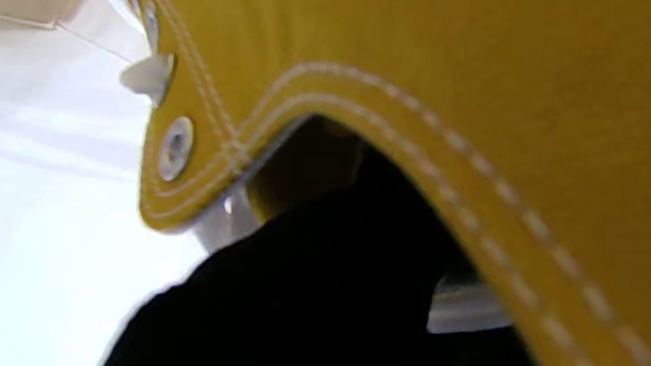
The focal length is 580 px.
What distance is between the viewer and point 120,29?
52.6 centimetres

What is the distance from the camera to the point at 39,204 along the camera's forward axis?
1.701ft

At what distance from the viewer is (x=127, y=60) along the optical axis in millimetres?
528

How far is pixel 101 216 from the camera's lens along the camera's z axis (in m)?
0.531

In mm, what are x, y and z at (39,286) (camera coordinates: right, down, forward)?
(-232, 86, 520)

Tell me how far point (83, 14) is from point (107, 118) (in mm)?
85

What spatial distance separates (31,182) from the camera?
51.7 cm

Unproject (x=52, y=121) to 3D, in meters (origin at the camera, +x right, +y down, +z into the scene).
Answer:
(-0.219, -0.050, 0.519)

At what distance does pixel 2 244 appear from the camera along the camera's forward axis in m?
0.513

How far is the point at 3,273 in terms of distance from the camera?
0.514 metres

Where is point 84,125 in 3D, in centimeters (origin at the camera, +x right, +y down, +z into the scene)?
(-19.6, -4.7, 52.5)

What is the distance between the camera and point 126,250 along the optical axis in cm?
53.6

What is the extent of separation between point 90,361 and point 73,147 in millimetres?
183

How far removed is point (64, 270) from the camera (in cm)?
52.5
